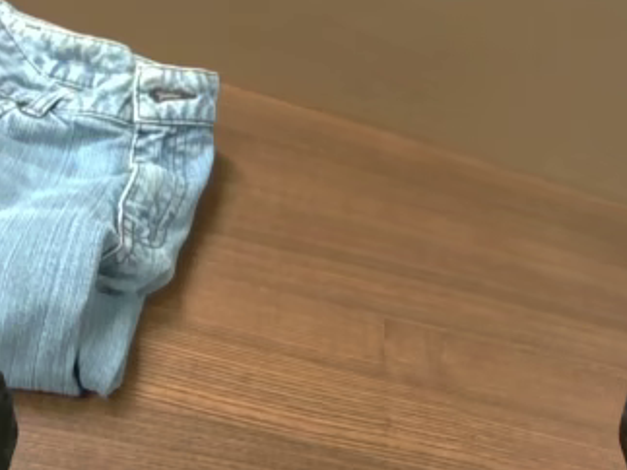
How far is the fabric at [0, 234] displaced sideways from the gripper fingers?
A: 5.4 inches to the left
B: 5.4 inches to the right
A
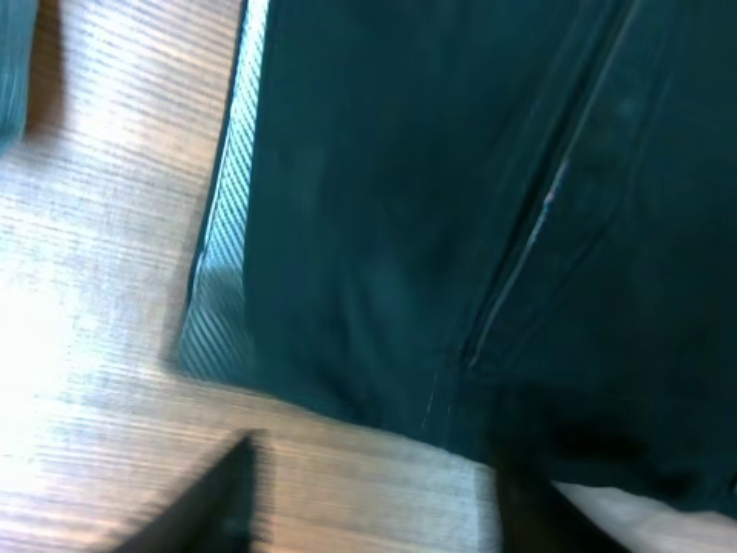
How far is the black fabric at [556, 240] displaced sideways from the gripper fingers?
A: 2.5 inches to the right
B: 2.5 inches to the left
A
